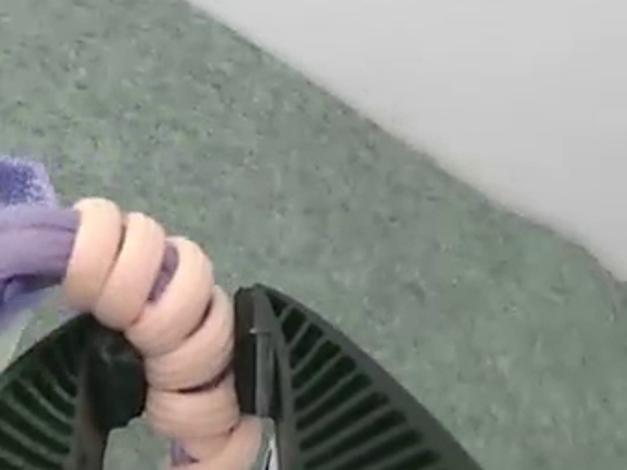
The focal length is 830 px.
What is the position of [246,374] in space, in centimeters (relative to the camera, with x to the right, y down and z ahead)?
(-0.9, 1.9, 11.7)

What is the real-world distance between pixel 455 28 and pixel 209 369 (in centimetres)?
36.9

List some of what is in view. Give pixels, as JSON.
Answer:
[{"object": "pink coiled cord", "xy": [163, 328]}]

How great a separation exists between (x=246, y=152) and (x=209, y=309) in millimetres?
319

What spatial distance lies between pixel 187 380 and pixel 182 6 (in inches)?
15.25

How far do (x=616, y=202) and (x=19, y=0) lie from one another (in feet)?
1.159

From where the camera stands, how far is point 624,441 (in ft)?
1.430

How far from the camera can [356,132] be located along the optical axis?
1.552ft

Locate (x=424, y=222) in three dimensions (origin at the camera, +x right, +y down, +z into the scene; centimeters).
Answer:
(6.0, -0.7, 45.7)

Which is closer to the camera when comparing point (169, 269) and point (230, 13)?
point (169, 269)

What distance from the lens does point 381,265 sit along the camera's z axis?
1.411 ft

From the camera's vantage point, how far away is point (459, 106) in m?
0.484

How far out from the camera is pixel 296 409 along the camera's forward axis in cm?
10.3

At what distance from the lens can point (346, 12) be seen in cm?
46.3

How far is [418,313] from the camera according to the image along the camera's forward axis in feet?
1.389

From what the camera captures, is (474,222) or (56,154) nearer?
(56,154)

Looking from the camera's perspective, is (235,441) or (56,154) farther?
(56,154)

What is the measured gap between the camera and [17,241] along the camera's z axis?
0.107 metres
